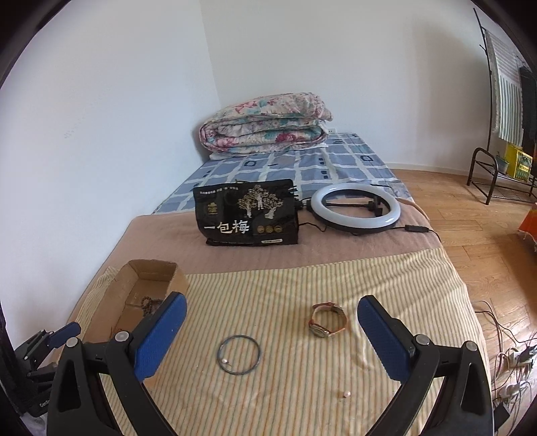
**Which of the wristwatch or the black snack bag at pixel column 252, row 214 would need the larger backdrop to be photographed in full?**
the black snack bag

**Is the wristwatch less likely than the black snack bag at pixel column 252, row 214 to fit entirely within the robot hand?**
no

